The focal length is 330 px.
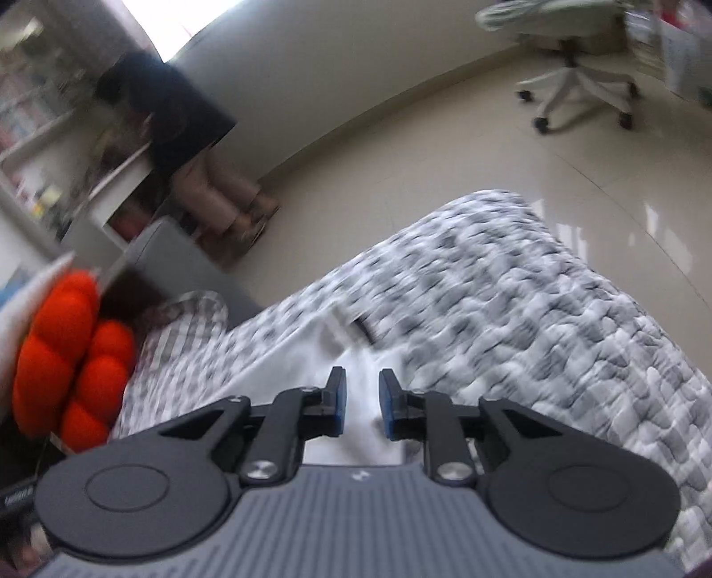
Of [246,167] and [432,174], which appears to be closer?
[432,174]

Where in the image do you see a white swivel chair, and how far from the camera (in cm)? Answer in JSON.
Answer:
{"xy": [574, 71], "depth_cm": 79.6}

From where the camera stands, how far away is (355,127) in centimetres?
173.2

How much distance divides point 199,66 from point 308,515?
2060mm

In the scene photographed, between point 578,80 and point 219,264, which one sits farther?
point 219,264

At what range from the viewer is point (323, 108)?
5.417 feet

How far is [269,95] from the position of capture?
61.33 inches

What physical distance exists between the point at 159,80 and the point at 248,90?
2.030 ft

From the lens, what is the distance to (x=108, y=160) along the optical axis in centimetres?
131.5

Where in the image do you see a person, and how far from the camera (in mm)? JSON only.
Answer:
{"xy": [178, 134], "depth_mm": 1153}

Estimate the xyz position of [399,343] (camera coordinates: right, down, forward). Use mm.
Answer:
(31, 36, 250)

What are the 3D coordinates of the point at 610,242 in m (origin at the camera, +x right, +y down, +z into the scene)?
(0.582, -0.123, 0.594)

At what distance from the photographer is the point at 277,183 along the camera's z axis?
1921mm

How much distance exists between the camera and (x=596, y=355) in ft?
0.532

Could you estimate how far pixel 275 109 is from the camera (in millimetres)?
1622

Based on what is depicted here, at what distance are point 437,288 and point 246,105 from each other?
1833mm

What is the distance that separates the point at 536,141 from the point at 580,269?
3.228ft

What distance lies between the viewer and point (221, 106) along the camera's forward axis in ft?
5.100

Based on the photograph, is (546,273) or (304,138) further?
(304,138)
